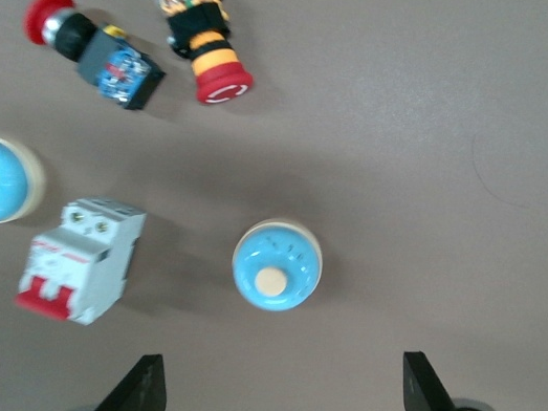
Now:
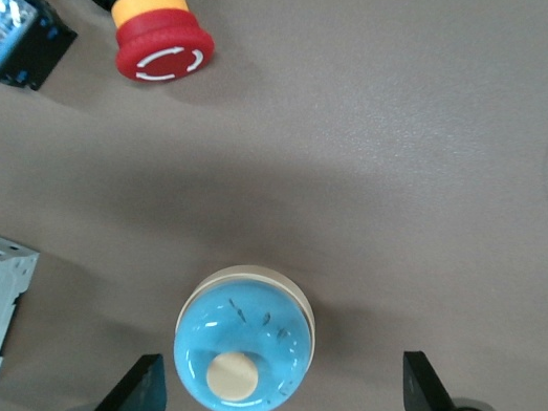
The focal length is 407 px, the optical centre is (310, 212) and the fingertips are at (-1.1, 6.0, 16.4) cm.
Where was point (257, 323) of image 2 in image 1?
[284, 250]
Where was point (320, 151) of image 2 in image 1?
[322, 143]
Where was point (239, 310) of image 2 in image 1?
[273, 243]
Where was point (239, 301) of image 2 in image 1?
[273, 238]
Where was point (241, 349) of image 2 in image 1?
[275, 266]
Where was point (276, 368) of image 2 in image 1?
[297, 278]
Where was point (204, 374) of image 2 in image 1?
[253, 281]
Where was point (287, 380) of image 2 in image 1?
[304, 286]
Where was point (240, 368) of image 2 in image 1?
[275, 276]
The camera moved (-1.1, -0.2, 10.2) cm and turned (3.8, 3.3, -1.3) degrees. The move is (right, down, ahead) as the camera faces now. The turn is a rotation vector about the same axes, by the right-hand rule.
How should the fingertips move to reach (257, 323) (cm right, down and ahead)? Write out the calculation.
Same point in image 1: (284, 250)
Lens distortion: small
With the camera's turn undone = (284, 250) rotated by (-3.8, -3.3, 1.3) degrees = (259, 277)
Parallax in y = 277 - 323 = -46 px
Pixels from centre = 277 - 212 = 65 px
Depth = (focal length · move down - pixels from centre · move ahead) / parallax = (407 · (-0.2) - 65 · 10.2) / (-46) = (-81.4 - 663) / (-46) = -744.4 / (-46) = 16.2 cm
Right of the camera = (x - centre x) · depth / focal length = (257 - 310) · 16.2 / 407 = -2.1 cm
Down from the camera = (y - centre y) · depth / focal length = (323 - 212) · 16.2 / 407 = 4.4 cm
From the fingertips = (right, down, depth) - fingertips = (-2.1, 4.4, 16.2) - (-1.1, 6.0, 16.4) = (-1.0, -1.6, -0.2) cm
Would the fingertips close on that exact spot? maybe
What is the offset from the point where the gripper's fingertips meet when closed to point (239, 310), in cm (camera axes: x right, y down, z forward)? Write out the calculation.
Same point in image 1: (273, 243)
Lens distortion: small
With the camera's turn undone = (273, 243) rotated by (-3.8, -3.3, 1.3) degrees = (248, 270)
Parallax in y = 270 - 310 = -40 px
Pixels from centre = 270 - 212 = 58 px
Depth = (focal length · move down - pixels from centre · move ahead) / parallax = (407 · (-0.2) - 58 · 10.2) / (-40) = (-81.4 - 591.6) / (-40) = -673 / (-40) = 16.8 cm
Right of the camera = (x - centre x) · depth / focal length = (239 - 310) · 16.8 / 407 = -2.9 cm
Down from the camera = (y - centre y) · depth / focal length = (310 - 212) · 16.8 / 407 = 4.0 cm
From the fingertips = (right, down, depth) - fingertips = (-2.9, 4.0, 16.8) - (-1.1, 6.0, 16.4) = (-1.8, -2.0, 0.4) cm
Would the fingertips close on that exact spot? no
